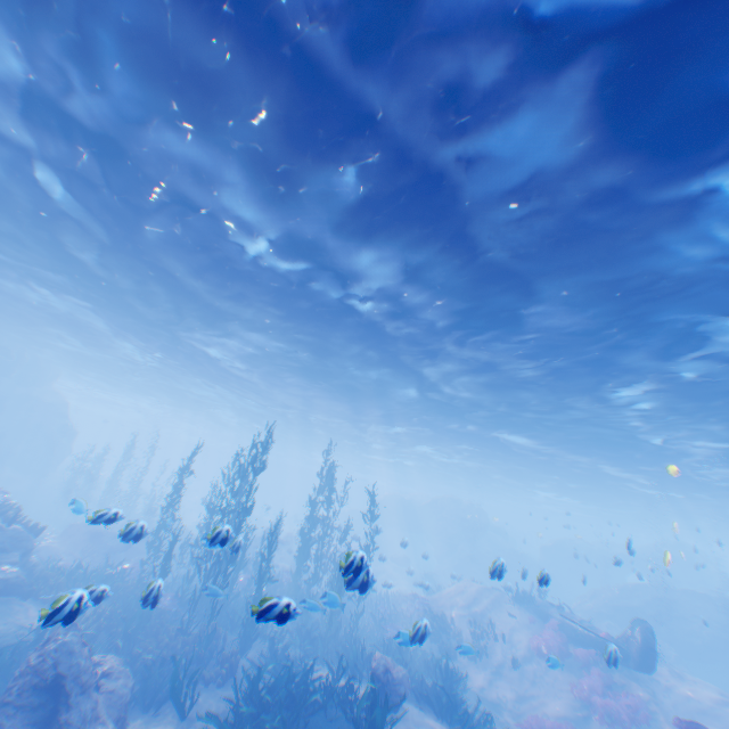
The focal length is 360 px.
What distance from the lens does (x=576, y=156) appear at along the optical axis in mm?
6793

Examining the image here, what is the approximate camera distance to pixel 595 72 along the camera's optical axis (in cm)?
557

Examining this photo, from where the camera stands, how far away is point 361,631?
18.4 metres

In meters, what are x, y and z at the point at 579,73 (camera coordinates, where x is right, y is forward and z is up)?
(3.32, 5.63, 4.49)

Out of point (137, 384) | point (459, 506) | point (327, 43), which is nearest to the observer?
point (327, 43)

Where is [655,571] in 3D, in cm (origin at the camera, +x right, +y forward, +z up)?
(3004, 3762, -2134)

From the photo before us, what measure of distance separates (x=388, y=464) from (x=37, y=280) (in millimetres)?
41774

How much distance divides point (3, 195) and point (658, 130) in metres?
17.5

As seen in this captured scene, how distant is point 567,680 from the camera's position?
15.1 metres

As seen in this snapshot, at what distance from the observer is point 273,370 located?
2262 cm

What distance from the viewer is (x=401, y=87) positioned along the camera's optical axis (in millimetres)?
6336

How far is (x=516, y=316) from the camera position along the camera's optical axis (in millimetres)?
11859

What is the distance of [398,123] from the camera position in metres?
6.93

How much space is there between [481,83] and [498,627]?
23034 millimetres

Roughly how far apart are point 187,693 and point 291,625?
25.6ft

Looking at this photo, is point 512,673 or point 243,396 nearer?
point 512,673

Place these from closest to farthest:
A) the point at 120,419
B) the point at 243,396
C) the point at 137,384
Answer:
the point at 243,396 → the point at 137,384 → the point at 120,419

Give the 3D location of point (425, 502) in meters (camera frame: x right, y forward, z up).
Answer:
(7.49, 44.81, -17.01)

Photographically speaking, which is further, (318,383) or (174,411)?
(174,411)

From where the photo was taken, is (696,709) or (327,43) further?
(696,709)

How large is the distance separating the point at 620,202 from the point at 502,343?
6.70 m

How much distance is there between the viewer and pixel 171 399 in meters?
39.5

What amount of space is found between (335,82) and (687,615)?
119ft
